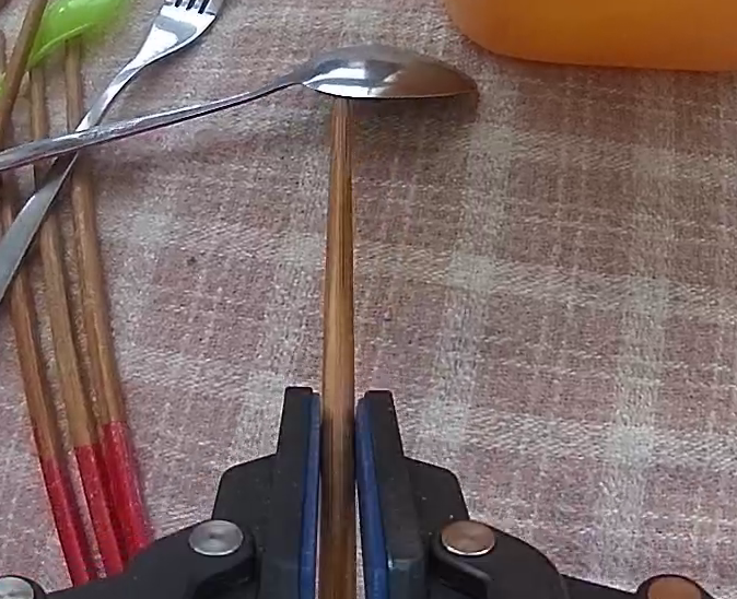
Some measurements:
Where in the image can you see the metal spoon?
column 375, row 78
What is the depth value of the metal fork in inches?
7.6 inches
